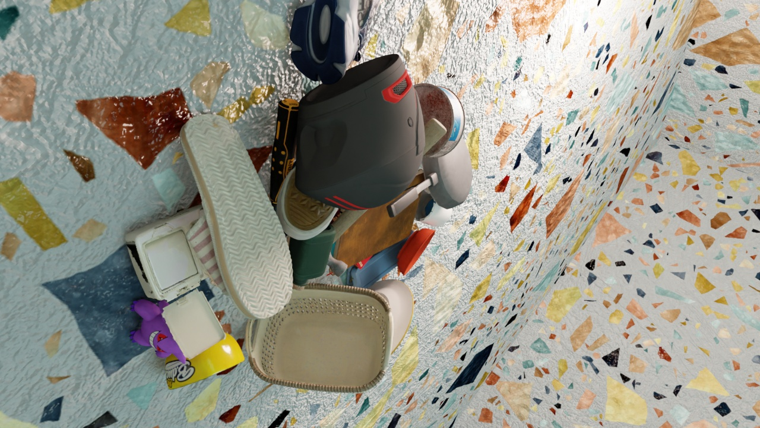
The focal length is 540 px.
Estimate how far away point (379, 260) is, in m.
1.19
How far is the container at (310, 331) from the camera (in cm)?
96.4
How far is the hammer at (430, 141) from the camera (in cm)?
88.6
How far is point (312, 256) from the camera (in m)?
0.87
